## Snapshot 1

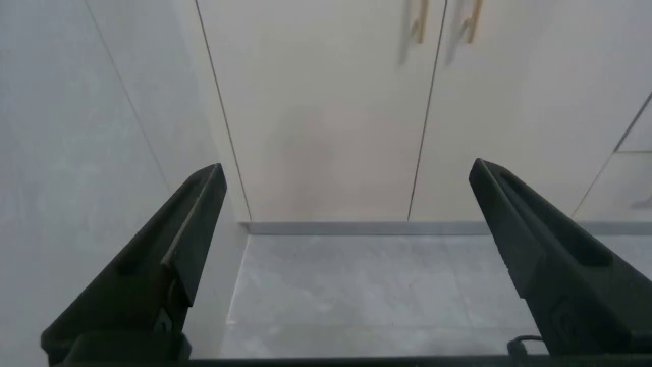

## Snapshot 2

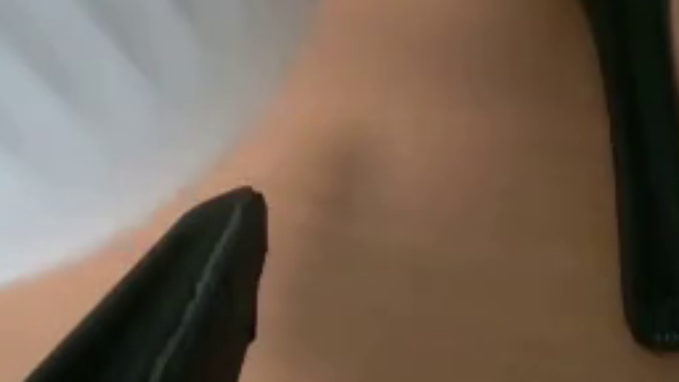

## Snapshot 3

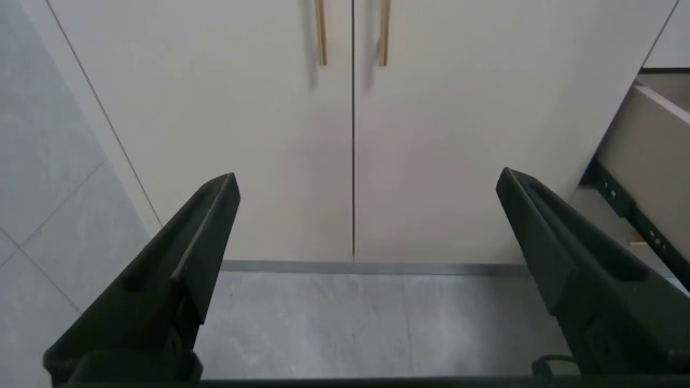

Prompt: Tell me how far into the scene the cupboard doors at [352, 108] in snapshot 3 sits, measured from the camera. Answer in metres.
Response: 0.529 m, roughly.

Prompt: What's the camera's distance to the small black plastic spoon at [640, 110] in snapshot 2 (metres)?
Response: The small black plastic spoon at [640, 110] in snapshot 2 sits about 0.190 m away.

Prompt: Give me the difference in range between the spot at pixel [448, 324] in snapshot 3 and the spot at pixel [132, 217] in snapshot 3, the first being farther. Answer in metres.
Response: My estimate is 0.103 m.

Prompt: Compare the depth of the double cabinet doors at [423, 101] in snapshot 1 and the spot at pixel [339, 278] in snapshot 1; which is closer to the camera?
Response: The double cabinet doors at [423, 101] in snapshot 1 is nearer the lens.

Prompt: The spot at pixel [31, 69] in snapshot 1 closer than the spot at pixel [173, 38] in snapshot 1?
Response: Yes.

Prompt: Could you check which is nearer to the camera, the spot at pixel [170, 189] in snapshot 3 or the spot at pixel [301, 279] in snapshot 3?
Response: The spot at pixel [170, 189] in snapshot 3 is nearer the lens.

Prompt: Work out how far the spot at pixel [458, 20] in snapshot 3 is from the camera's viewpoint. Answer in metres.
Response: 0.438 m, roughly.

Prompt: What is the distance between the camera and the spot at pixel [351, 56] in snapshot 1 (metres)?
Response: 0.568 m.

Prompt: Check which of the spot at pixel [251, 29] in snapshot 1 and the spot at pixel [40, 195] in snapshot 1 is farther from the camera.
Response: the spot at pixel [251, 29] in snapshot 1

